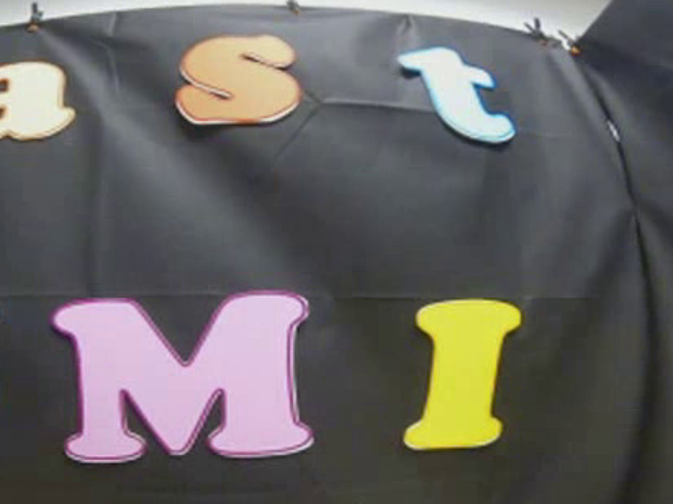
Tell me how far into the scene pixel x=392, y=377 sits, measured from the camera.
A: 34cm
B: 73cm
B: 73cm

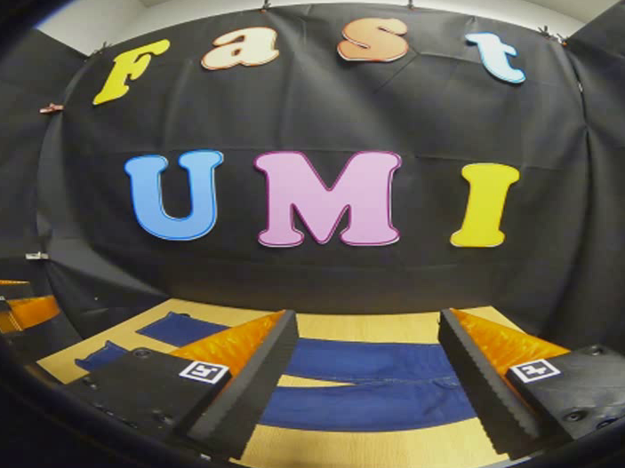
Tell me how far into the scene the black cloth wall @ x=346, y=280 sits, measured from the camera.
A: 74cm
B: 41cm
A: 74cm

